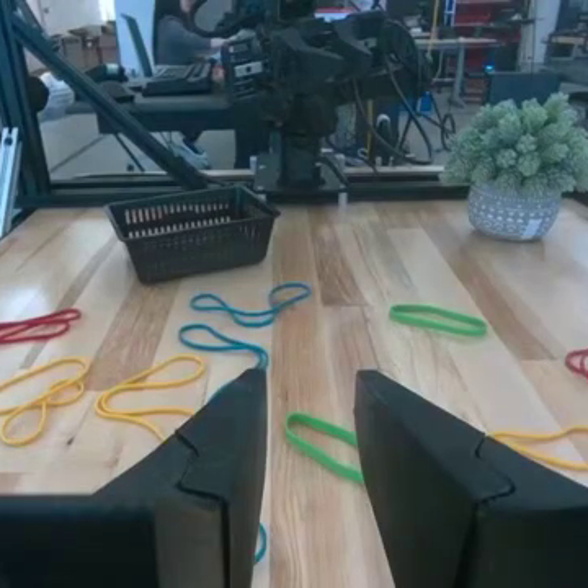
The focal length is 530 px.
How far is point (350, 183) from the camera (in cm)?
72.3
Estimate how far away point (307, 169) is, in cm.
69.8
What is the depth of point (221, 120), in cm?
114.7
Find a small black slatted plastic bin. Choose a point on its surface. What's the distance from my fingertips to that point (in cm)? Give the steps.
Where the fingertips would meet: at (314, 388), depth ≈ 10.9 cm
Small black slatted plastic bin: at (191, 231), depth ≈ 49.0 cm
Forward = object depth − fingertip depth = 49.0 − 10.9 = 38.1 cm
Right of the fingertips ≈ -7.6 cm
Down from the fingertips ≈ -8.1 cm
Distance = √(forward² + right² + down²) = √(38.1² + (-7.6)² + (-8.1)²) = 39.7 cm
